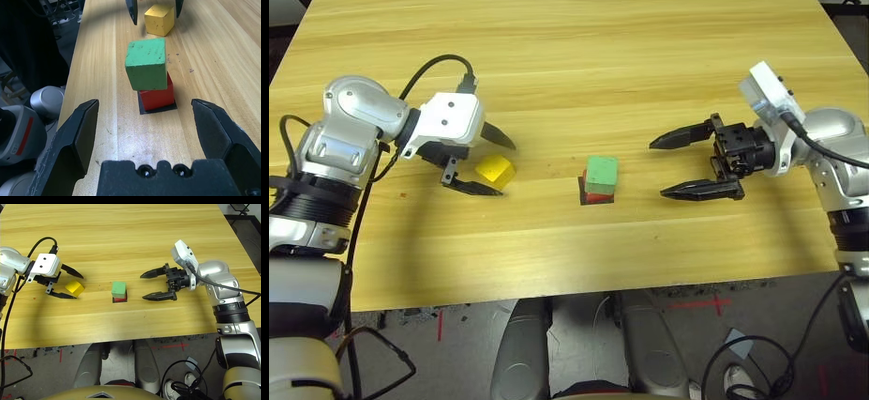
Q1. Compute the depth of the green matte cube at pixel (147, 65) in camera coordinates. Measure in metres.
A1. 0.16

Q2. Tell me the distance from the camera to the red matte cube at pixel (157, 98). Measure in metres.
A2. 0.21

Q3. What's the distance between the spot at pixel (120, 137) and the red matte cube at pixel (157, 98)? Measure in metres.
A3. 0.07

